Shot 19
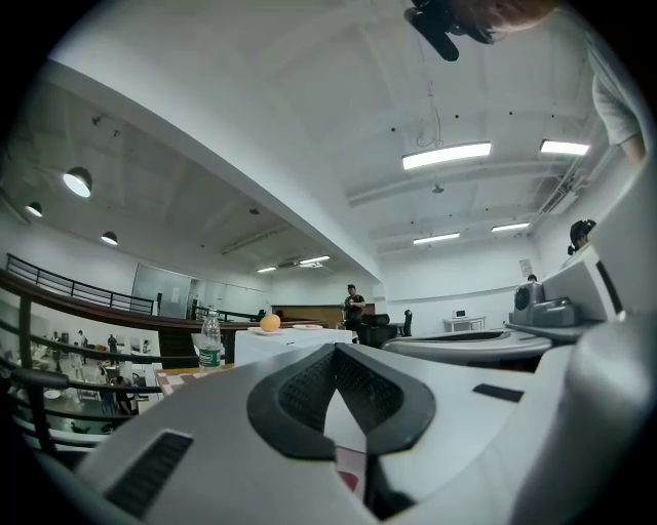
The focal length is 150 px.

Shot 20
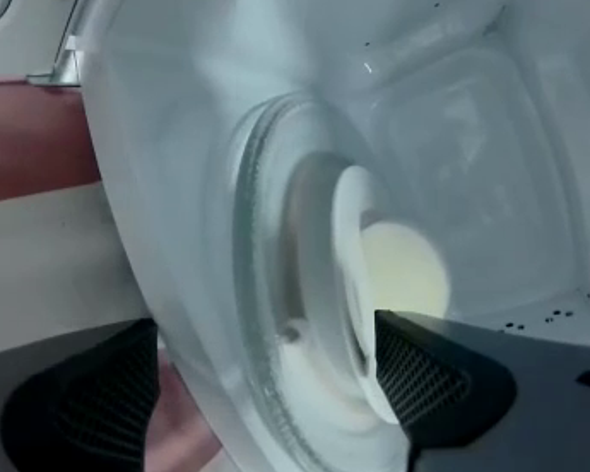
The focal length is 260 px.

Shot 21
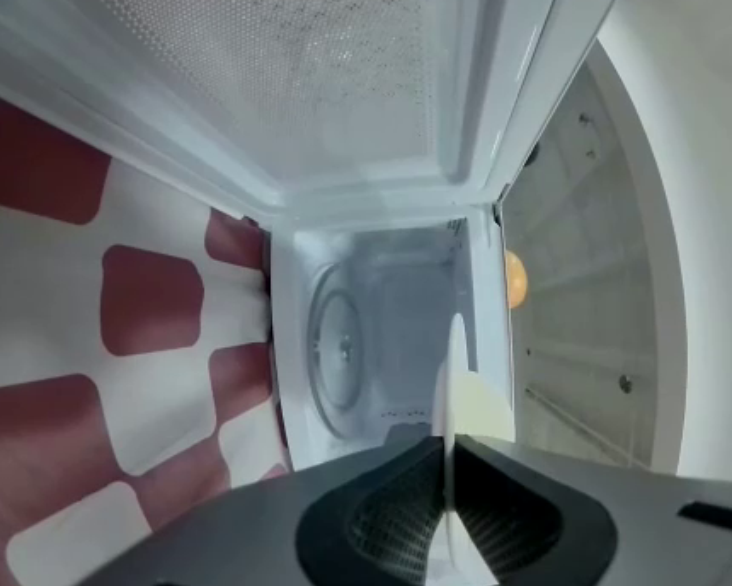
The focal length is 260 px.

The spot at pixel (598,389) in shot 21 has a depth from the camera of 2.45 meters.
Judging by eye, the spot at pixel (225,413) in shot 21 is 0.22 meters from the camera.
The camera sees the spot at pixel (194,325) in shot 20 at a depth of 0.07 meters.
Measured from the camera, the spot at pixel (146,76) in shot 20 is 0.07 meters away.
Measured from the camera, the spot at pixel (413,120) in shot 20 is 0.24 meters away.
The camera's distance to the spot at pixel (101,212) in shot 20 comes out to 0.09 meters.
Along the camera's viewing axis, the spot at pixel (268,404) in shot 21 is 0.27 meters out.
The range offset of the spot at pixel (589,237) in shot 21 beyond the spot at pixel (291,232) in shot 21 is 2.28 meters.
